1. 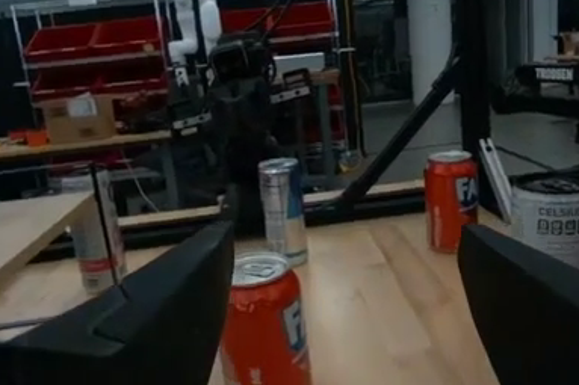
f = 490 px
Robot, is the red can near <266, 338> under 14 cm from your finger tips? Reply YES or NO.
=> NO.
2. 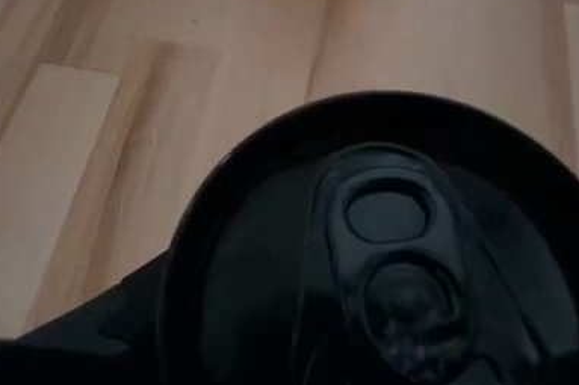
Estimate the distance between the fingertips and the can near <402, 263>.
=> 3.7 cm.
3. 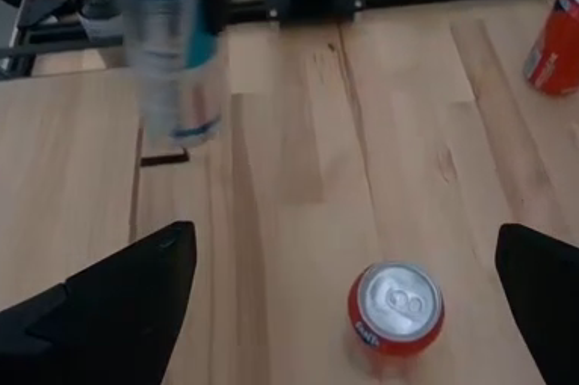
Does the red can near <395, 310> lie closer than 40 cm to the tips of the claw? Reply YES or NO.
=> YES.
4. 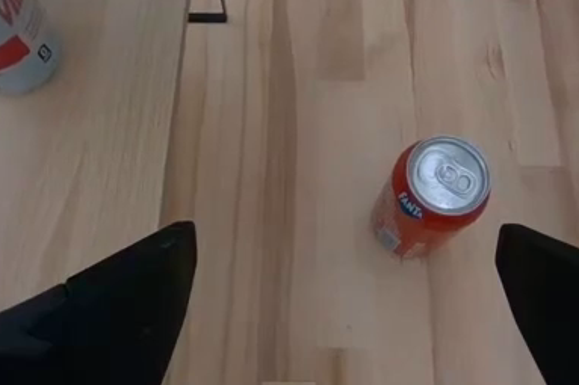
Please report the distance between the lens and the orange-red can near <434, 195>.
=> 31.1 cm.
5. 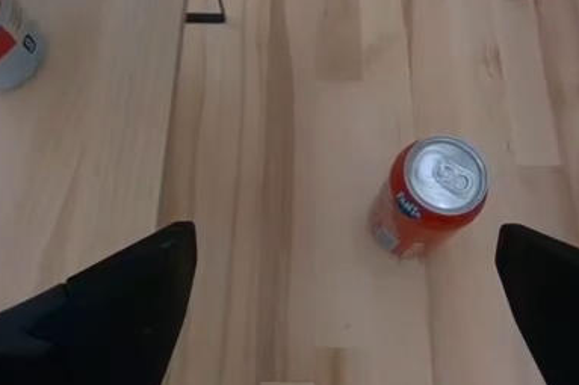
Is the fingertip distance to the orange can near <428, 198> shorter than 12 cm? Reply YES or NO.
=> NO.
